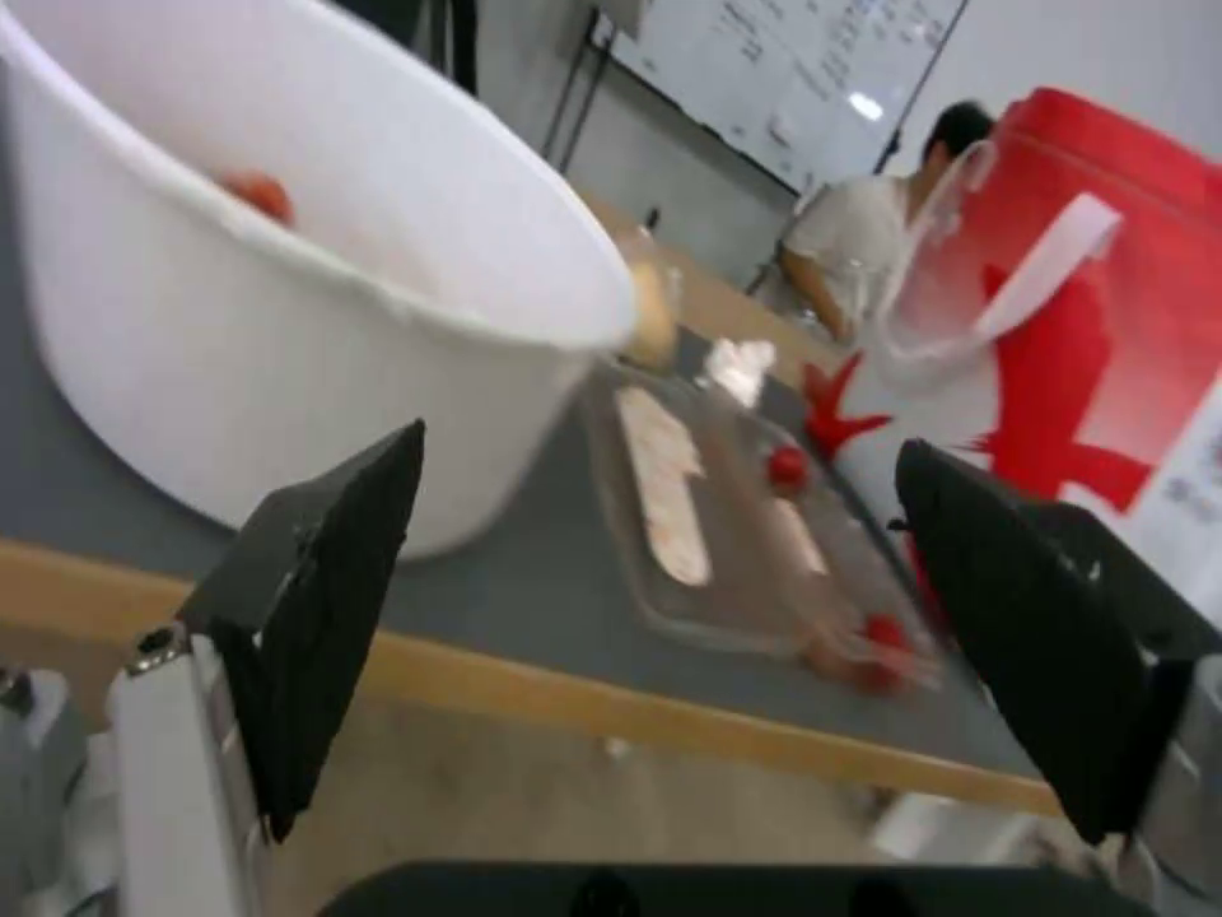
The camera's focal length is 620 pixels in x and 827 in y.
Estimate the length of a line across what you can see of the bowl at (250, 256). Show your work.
True size ≈ 21.7 cm
Edges: (110, 449), (401, 50)
Size in the image = √((401 − 110)² + (449 − 50)²) = 494 px
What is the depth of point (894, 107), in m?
3.055
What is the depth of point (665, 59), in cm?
272.9
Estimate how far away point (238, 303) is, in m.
0.171
